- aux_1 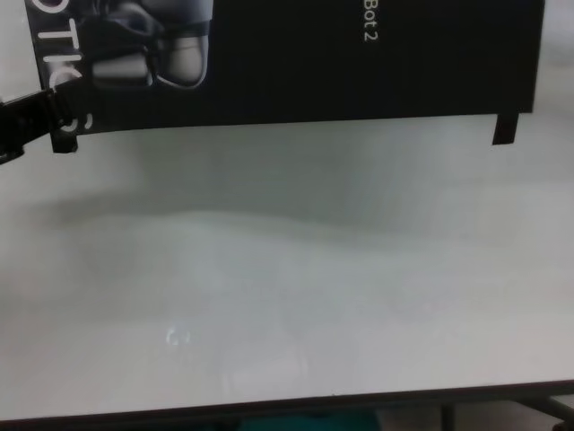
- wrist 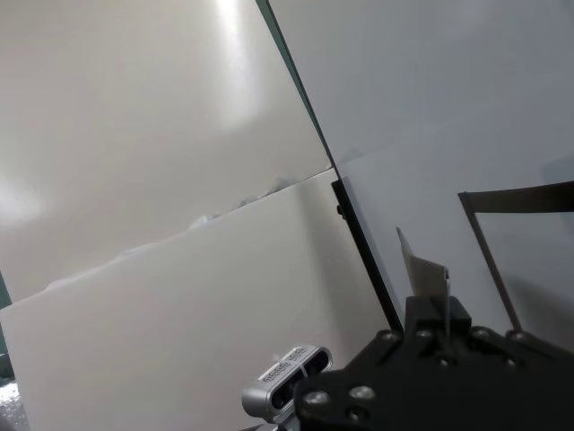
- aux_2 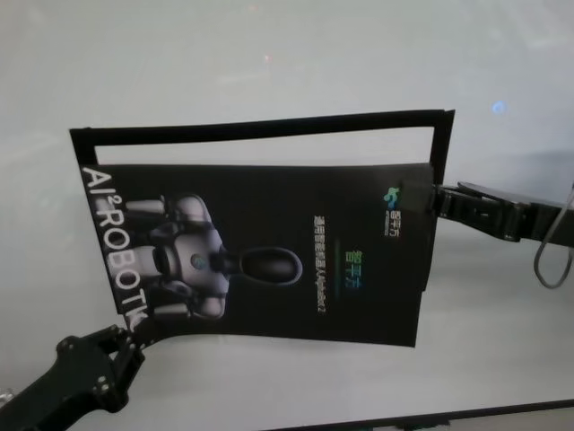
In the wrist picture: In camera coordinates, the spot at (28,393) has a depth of 1055 mm.
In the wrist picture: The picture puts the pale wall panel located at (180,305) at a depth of 1068 mm.
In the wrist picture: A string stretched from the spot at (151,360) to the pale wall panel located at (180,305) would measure 120 mm.
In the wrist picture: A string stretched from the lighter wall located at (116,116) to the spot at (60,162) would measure 153 mm.
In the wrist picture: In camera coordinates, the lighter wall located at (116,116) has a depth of 1176 mm.
